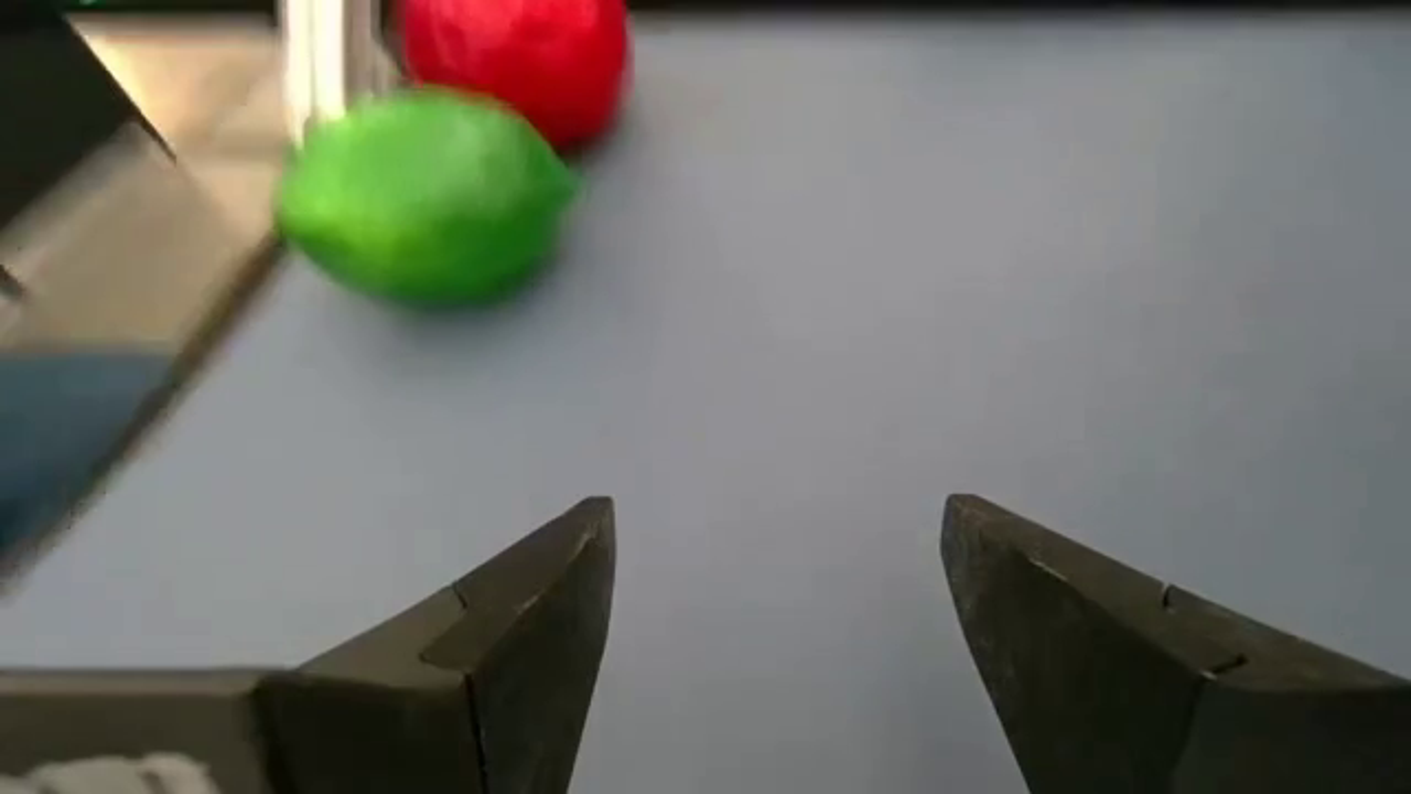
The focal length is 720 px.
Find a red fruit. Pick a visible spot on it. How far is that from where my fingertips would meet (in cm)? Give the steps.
Where the fingertips would meet: pixel (777, 524), depth: about 10.9 cm
Red fruit: pixel (512, 54), depth: about 19.6 cm
Ahead = object depth - fingertip depth = 19.6 - 10.9 = 8.7 cm
Right of the fingertips: about -6.4 cm
Down from the fingertips: about -11.4 cm
Distance = sqrt(ahead^2 + right^2 + down^2) = sqrt(8.7^2 + (-6.4)^2 + (-11.4)^2) = 15.7 cm
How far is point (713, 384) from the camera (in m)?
0.171
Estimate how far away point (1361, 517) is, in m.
0.133
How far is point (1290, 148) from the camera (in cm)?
19.7
